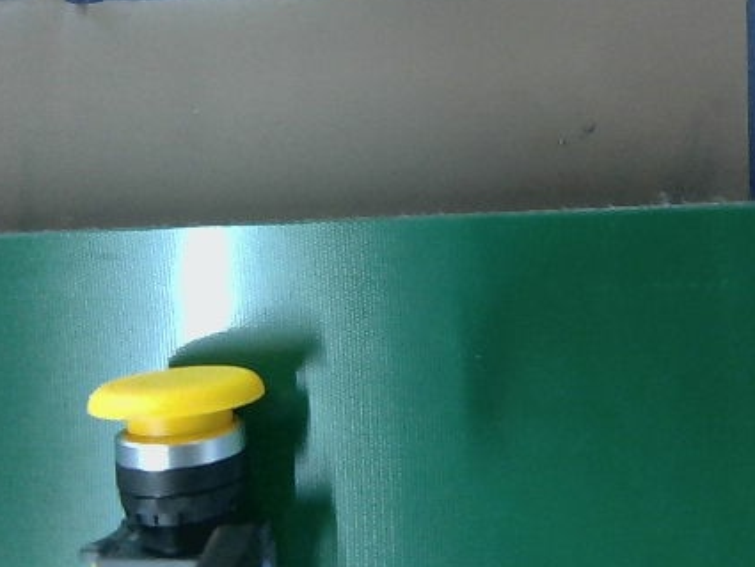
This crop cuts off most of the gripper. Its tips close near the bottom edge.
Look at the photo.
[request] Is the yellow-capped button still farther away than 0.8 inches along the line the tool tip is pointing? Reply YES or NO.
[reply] YES
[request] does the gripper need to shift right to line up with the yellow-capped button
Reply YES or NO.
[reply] NO
